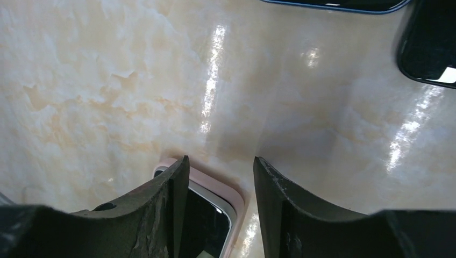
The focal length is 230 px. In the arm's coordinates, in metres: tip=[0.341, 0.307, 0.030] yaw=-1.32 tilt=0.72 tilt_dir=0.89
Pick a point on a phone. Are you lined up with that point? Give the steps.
Phone: at (426, 56)
Where the gripper would land if lowered straight down: (230, 155)
Offset right in the picture ~ 0.092 m
Offset up in the picture ~ 0.066 m
Picture right, in the arm's axes = (cos(yaw), sin(yaw)) = (cos(-1.32), sin(-1.32)) = (0.248, -0.969)
Picture up, in the arm's axes = (-sin(yaw), cos(yaw)) = (0.969, 0.248)
Move = offset right * picture right + offset up * picture up = 0.092 * (0.248, -0.969) + 0.066 * (0.969, 0.248) = (0.087, -0.073) m
Goal = tip + move = (0.341, 0.307) + (0.087, -0.073) = (0.428, 0.234) m
Distance to move = sqrt(0.087**2 + (-0.073)**2) = 0.114 m
Lined up (within 0.02 m)? 0.114 >= 0.02, so no
